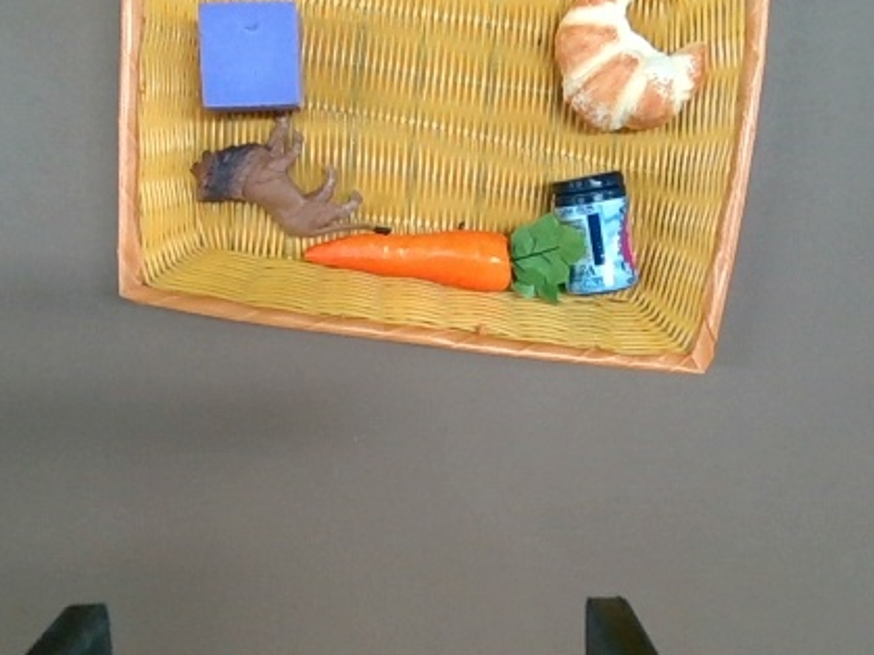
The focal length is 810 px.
Give me the in-plane correction for aiming the gripper at the cube @ (249,38). left 3.2 inches, up 7.5 inches
how far do the fingers have to go forward to get to the cube @ (249,38) about 14.0 inches
